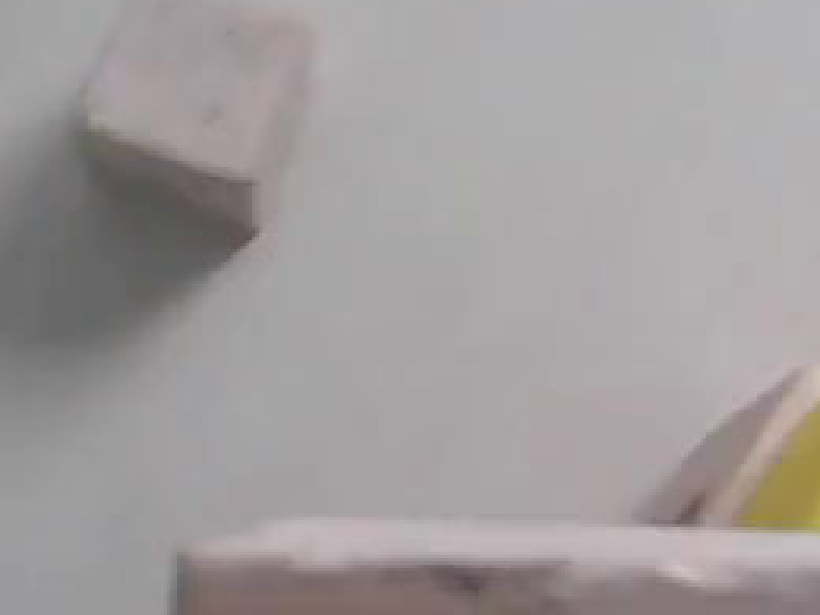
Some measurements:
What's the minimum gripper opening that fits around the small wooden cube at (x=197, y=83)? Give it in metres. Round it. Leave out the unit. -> 0.04
